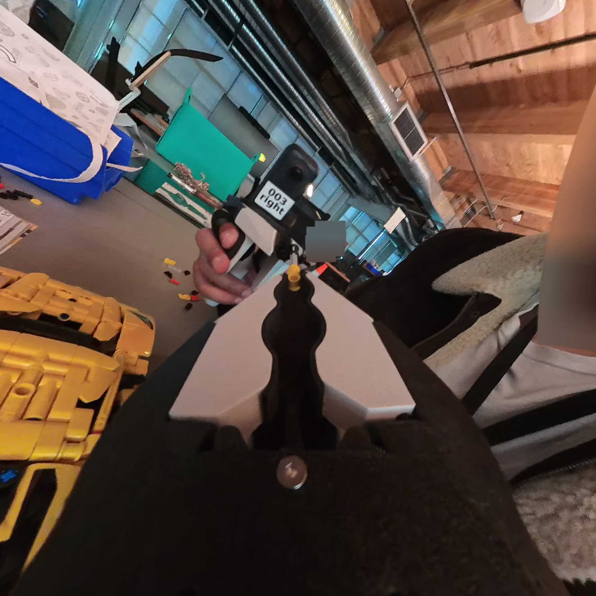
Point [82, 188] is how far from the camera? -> 14.3 inches.
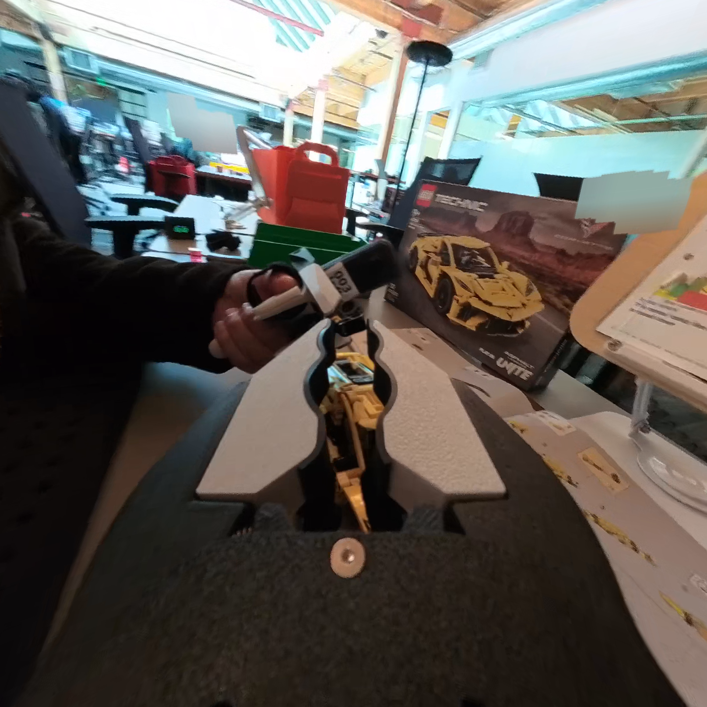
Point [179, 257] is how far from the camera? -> 27.9 inches.
